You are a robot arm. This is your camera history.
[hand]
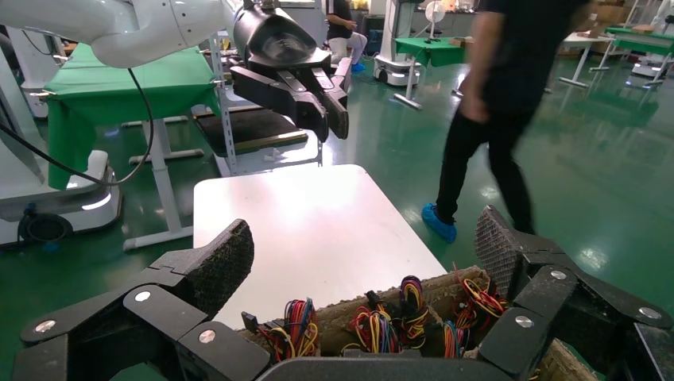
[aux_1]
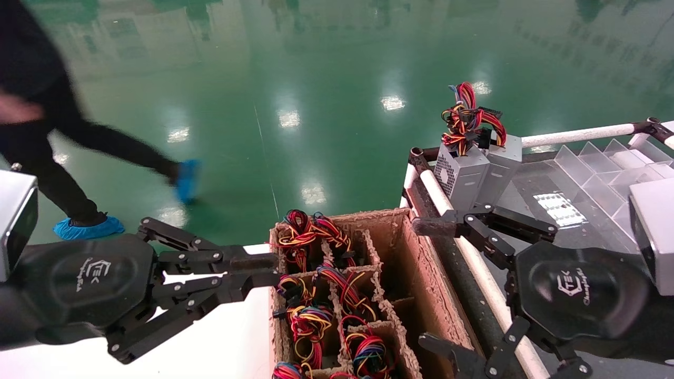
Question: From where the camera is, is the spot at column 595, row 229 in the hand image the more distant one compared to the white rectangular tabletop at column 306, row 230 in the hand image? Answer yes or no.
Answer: yes

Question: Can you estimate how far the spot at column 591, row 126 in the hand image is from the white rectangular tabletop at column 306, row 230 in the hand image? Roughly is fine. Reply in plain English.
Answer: Straight-line distance, the white rectangular tabletop at column 306, row 230 in the hand image to the spot at column 591, row 126 in the hand image: 3.6 meters.

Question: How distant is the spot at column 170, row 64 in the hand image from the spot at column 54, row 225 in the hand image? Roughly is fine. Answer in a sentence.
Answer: As the crow flies, the spot at column 54, row 225 in the hand image to the spot at column 170, row 64 in the hand image is 1.0 meters.

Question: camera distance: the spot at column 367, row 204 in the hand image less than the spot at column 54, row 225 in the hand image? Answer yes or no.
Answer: yes

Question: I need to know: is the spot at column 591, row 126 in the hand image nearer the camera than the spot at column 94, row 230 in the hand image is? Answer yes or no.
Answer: no

